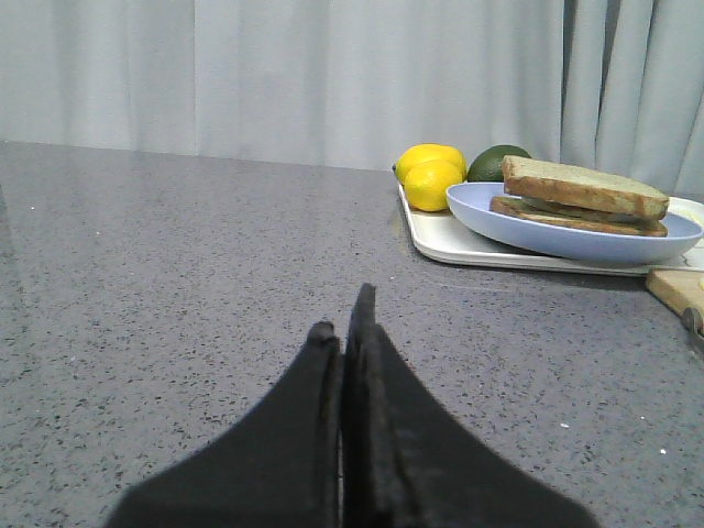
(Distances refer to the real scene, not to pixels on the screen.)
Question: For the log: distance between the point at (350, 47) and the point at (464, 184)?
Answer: 275 millimetres

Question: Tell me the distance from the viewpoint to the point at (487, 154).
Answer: 643 millimetres

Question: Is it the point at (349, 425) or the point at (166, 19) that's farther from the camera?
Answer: the point at (166, 19)

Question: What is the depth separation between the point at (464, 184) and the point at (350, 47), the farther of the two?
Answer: 146 millimetres

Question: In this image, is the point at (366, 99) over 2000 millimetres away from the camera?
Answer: no

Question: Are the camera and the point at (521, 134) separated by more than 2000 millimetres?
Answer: no

